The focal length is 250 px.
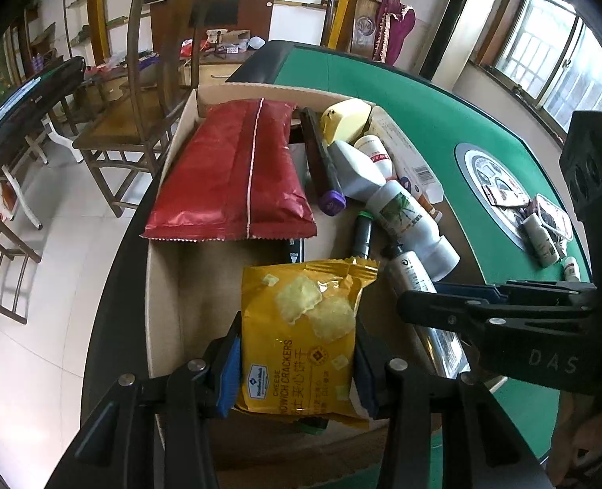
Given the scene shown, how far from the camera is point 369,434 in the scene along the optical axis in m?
0.108

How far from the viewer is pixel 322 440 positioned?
10.6 cm

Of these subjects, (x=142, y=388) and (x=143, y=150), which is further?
(x=143, y=150)

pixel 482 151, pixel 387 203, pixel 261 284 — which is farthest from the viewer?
pixel 482 151

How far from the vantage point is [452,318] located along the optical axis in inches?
3.95

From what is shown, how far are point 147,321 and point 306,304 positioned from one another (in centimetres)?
7.1

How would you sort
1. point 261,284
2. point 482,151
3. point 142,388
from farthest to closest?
point 482,151
point 261,284
point 142,388

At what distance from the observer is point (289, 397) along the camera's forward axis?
85mm

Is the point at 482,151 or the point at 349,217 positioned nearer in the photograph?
the point at 349,217

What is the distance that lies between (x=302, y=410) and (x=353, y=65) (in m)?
0.610

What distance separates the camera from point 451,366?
0.120 m

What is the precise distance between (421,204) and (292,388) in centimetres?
15.9

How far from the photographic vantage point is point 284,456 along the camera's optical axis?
0.319 feet

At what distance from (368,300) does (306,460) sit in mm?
109

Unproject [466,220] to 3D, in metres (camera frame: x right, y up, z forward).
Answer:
(0.186, 0.029, 0.231)

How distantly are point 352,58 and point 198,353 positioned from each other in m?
0.666

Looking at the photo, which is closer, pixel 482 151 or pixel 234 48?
pixel 482 151

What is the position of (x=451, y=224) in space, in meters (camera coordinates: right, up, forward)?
(0.122, 0.017, 0.171)

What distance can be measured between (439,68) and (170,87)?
1.838 metres

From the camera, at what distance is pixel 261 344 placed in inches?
3.66

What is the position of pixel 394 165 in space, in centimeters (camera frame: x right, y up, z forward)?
(8.4, 7.1, 20.2)

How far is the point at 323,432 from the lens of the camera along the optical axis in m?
0.109

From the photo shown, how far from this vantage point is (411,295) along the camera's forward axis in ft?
0.418
